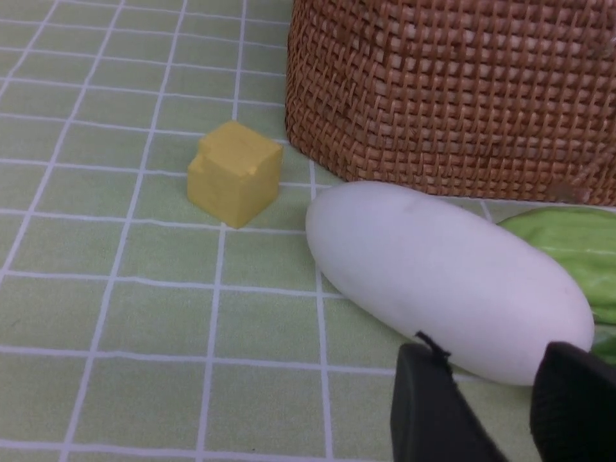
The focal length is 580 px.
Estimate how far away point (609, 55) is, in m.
0.259
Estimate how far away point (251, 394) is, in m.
0.225
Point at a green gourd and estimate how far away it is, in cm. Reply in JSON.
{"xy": [609, 246], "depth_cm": 23.6}
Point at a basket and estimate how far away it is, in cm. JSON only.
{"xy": [475, 98], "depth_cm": 27.5}
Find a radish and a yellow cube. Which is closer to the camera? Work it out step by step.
Radish: at (429, 267), depth ≈ 21.5 cm
Yellow cube: at (232, 187), depth ≈ 27.1 cm
Depths: 21.5 < 27.1
Closer: radish
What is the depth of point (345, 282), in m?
0.238
